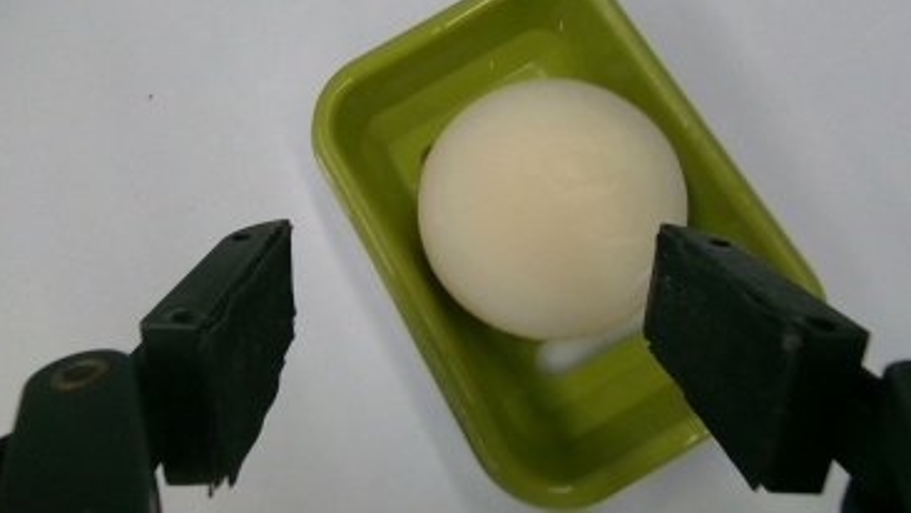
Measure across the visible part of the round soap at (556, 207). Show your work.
Actual span ≈ 6.7 cm
Endpoints: (476, 317), (632, 105)
Span in pixels = √((632 − 476)² + (317 − 105)²) = 263 px
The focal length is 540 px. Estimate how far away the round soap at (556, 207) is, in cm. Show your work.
Depth = focal length × actual span / span in pixels = 540 × 6.7 / 263 = 13.8 cm
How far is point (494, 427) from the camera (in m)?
0.133
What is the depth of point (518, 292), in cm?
12.9
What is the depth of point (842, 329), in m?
0.063
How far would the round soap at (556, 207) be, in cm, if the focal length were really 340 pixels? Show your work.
Depth = focal length × actual span / span in pixels = 340 × 6.7 / 263 = 8.7 cm
